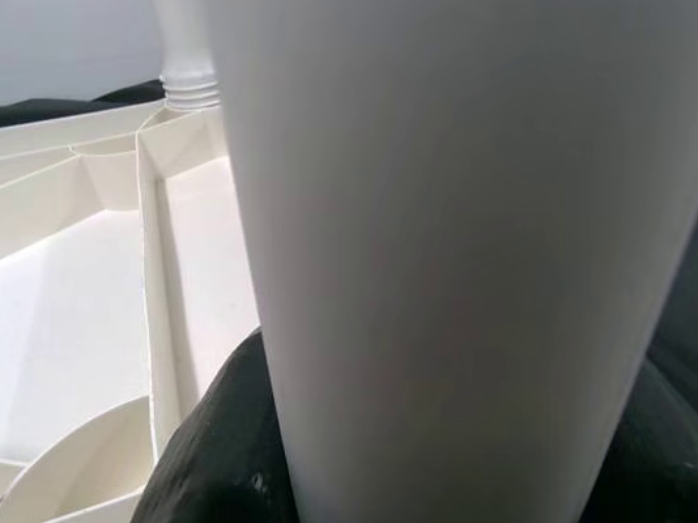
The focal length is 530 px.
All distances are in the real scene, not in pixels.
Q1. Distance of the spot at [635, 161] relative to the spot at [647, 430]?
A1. Close to 3.1 centimetres.

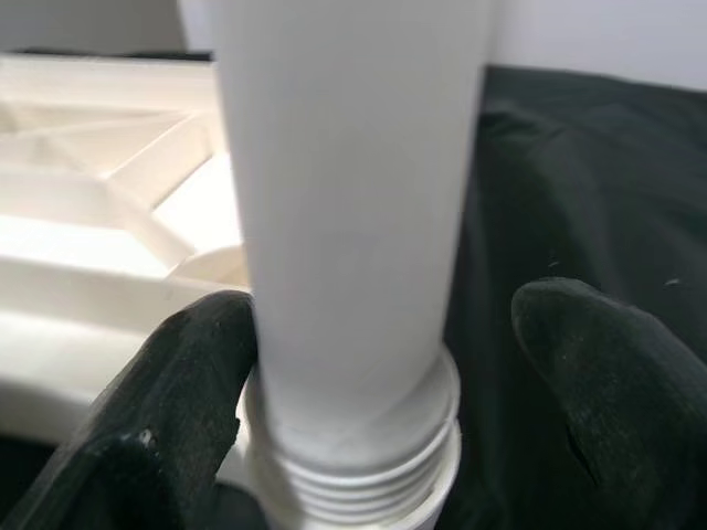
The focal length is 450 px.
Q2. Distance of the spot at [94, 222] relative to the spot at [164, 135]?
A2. Close to 10.0 centimetres.

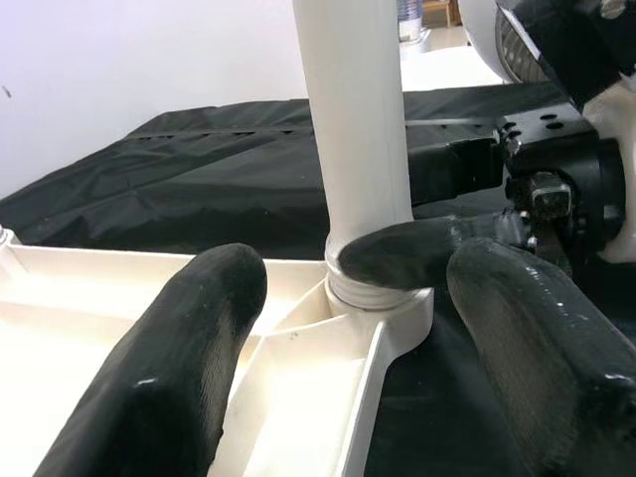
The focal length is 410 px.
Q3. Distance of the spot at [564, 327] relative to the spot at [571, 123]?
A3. Close to 12.4 centimetres.

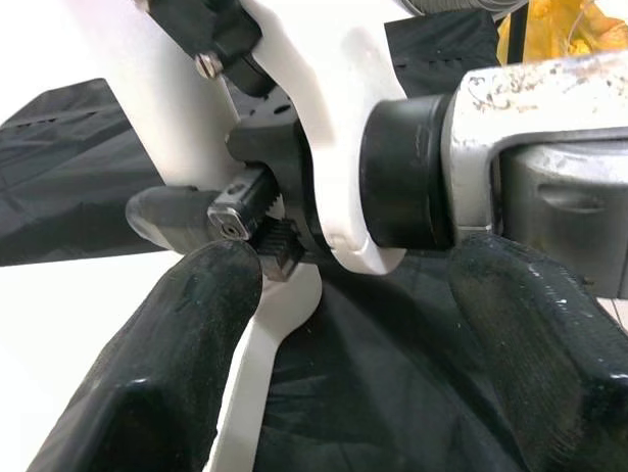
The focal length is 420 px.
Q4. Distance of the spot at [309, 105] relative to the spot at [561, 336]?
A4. Close to 6.8 centimetres.

